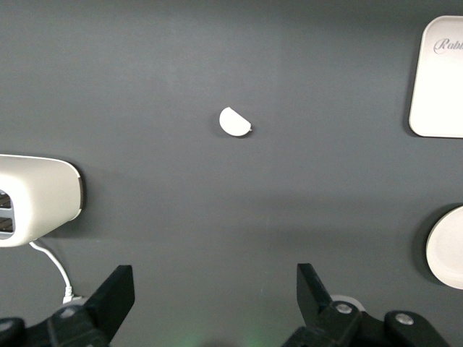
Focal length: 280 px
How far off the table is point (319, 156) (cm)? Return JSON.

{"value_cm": 0.0}

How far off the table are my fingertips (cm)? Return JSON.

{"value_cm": 43.6}

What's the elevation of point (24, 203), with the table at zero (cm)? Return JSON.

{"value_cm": 16.8}

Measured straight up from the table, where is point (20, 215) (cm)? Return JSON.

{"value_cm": 17.0}

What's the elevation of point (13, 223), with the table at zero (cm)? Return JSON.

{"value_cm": 16.3}

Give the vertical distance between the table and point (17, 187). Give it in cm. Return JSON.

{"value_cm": 16.7}

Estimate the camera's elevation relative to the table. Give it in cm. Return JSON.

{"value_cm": 58.5}

